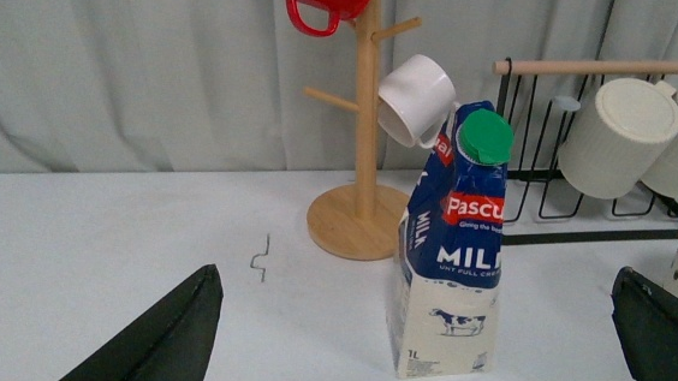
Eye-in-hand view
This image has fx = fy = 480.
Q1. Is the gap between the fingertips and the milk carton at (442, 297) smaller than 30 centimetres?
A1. yes

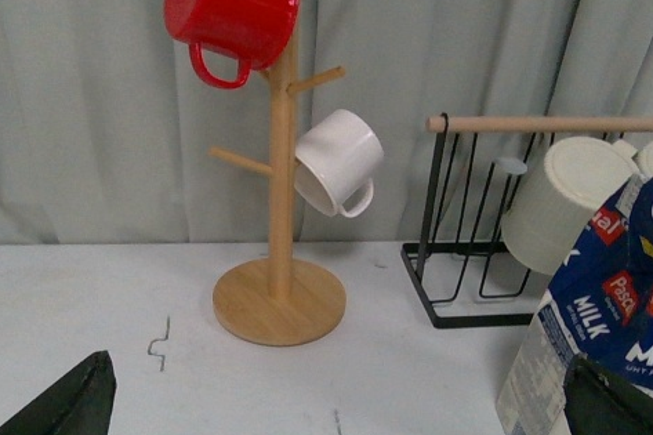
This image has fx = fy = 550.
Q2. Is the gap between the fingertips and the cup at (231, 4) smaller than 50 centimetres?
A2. yes

